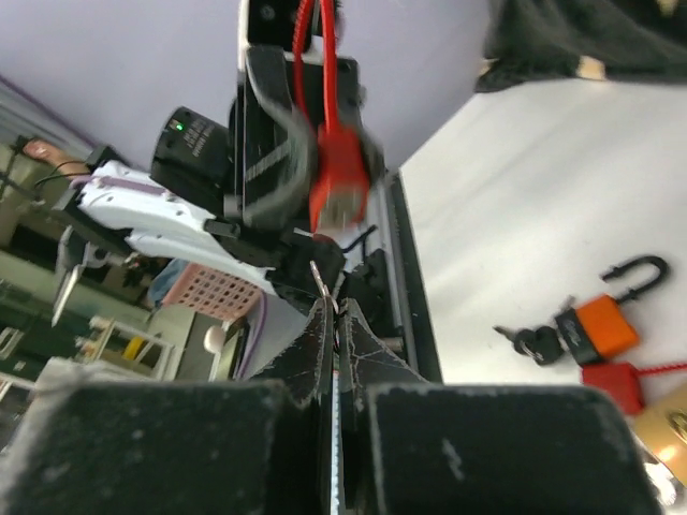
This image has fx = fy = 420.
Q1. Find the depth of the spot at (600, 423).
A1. 3.3 cm

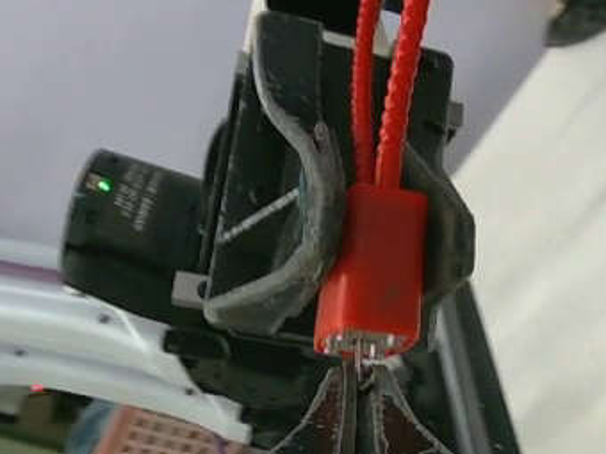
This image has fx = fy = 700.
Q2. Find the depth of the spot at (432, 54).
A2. 22.7 cm

